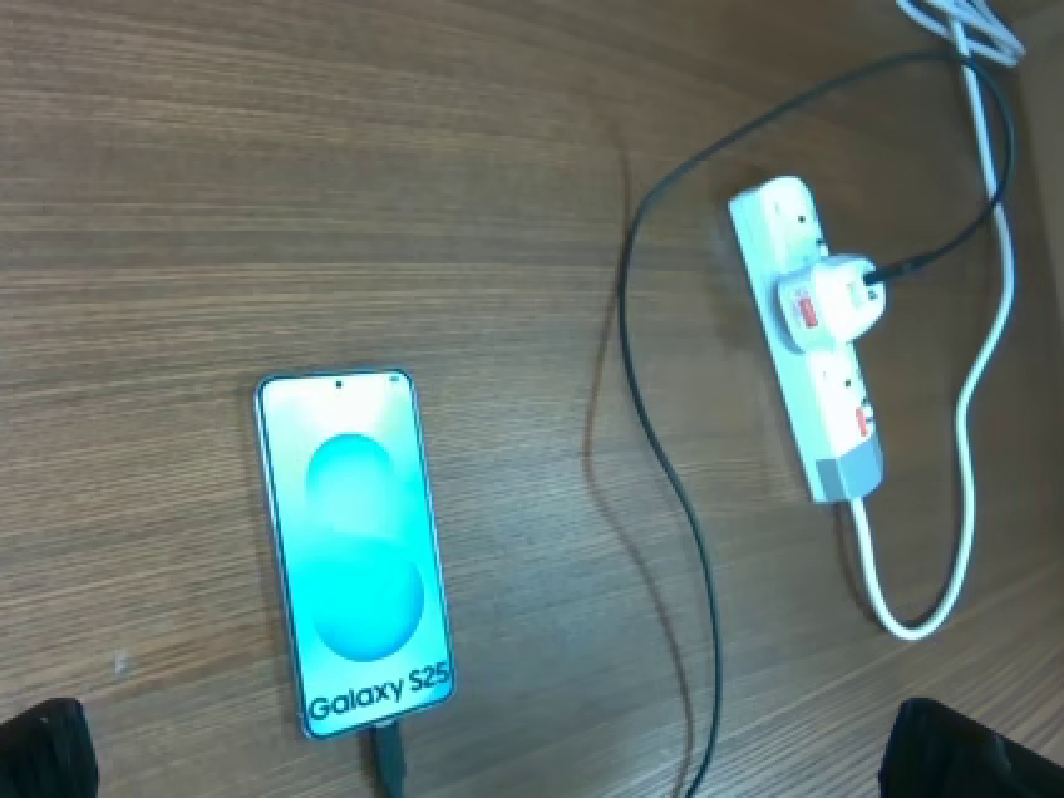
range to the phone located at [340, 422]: 33.6 cm
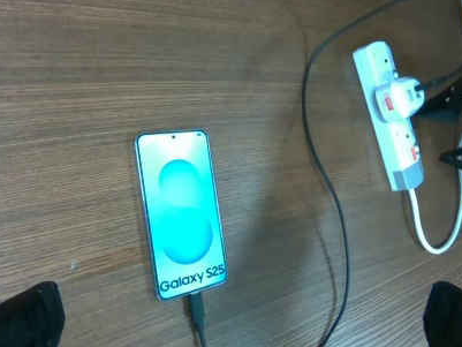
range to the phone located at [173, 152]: 33.5 cm
